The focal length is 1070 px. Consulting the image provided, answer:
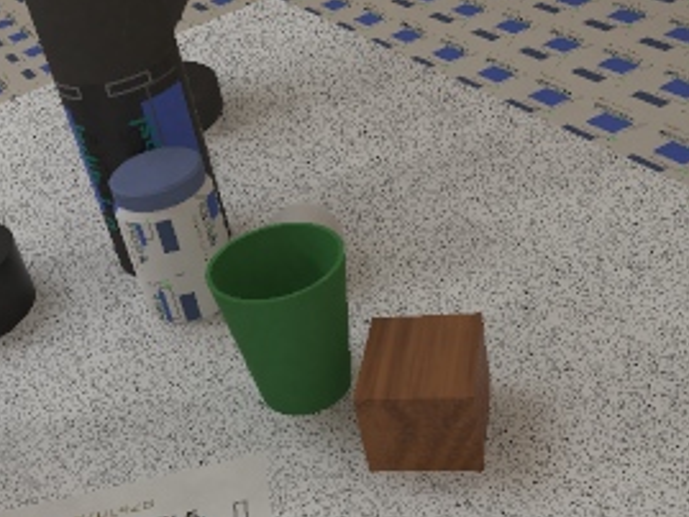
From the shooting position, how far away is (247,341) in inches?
23.25

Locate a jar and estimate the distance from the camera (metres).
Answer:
(170, 229), 0.676 metres

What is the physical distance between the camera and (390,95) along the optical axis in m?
0.96

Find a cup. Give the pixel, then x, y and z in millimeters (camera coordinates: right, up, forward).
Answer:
(288, 328), at (-31, -38, 576)

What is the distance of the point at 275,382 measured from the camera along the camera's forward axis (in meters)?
0.61

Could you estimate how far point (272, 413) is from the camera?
627 mm

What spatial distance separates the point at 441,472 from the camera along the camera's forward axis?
22.17 inches

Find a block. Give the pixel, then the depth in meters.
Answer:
(423, 392), 0.540 meters

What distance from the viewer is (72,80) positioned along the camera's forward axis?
2.287 ft
